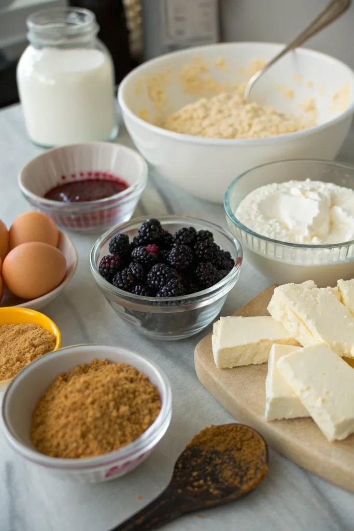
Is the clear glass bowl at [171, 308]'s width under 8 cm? No
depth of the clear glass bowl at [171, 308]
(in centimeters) It's 62.9 cm away.
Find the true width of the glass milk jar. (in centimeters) 10.8 cm
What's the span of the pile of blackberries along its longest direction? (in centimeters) around 10.9 cm
